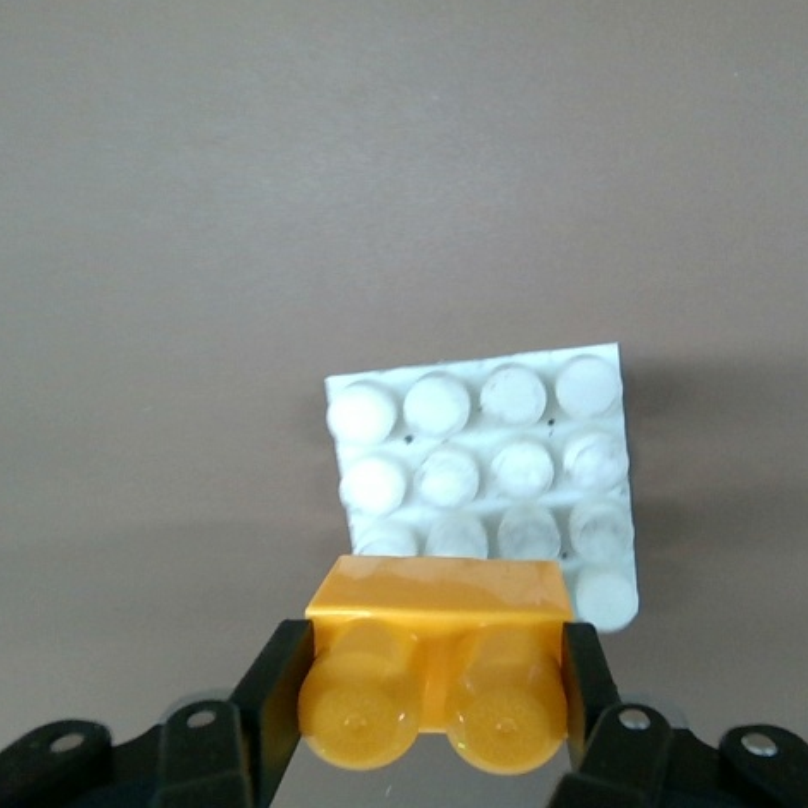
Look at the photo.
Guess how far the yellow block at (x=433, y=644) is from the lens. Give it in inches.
Maybe 6.0 inches.
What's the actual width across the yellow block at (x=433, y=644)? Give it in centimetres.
5.2 centimetres
